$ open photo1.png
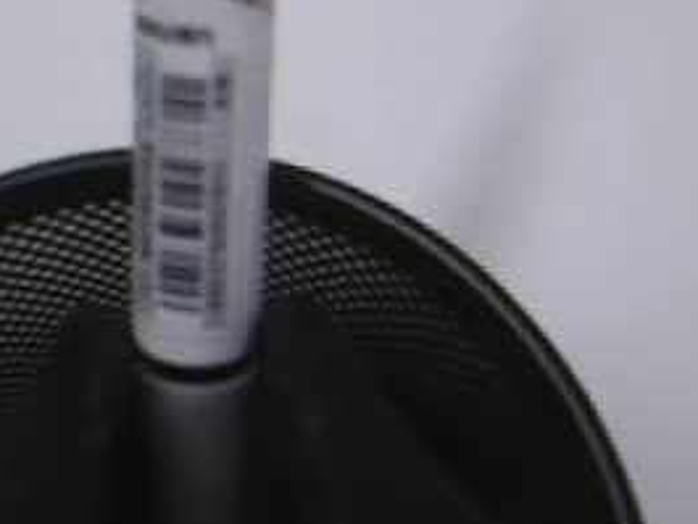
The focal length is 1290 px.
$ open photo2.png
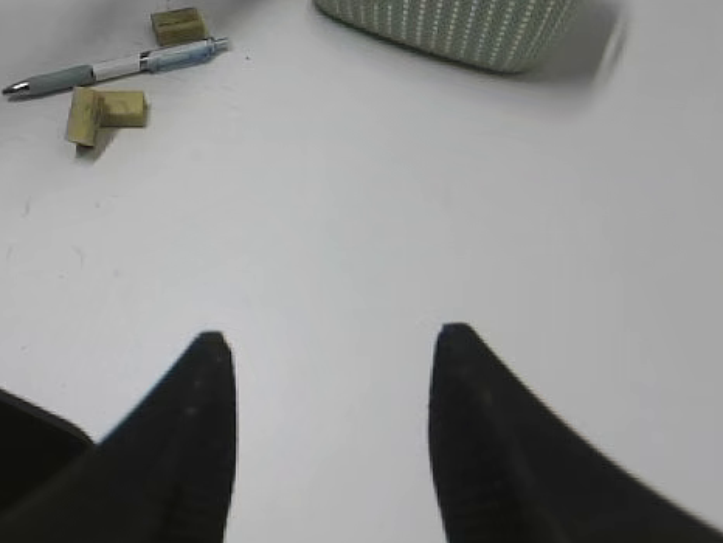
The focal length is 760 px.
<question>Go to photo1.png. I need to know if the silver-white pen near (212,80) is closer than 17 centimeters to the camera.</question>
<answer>yes</answer>
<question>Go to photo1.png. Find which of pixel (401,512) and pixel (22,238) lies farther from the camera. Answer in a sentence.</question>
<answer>Comparing pixel (401,512) with pixel (22,238), the object at greater depth is pixel (22,238).</answer>
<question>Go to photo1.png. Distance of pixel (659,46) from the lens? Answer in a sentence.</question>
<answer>The z-distance from the camera to pixel (659,46) is 24.7 centimeters.</answer>
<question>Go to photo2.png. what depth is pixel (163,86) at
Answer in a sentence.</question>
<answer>The distance from the camera to pixel (163,86) is 48.1 centimeters.</answer>
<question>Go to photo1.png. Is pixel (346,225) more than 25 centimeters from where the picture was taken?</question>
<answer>no</answer>
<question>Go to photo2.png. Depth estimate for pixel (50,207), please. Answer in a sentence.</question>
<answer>From where the picture was taken, pixel (50,207) is about 42.0 centimeters away.</answer>
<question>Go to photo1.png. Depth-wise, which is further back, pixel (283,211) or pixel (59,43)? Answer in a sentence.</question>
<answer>Checking pixel (283,211) against pixel (59,43), the farther from the camera turns out to be pixel (59,43).</answer>
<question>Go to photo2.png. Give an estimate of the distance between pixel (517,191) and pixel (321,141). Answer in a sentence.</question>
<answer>In the real scene, pixel (517,191) and pixel (321,141) are separated by 12.2 centimeters, point to point.</answer>
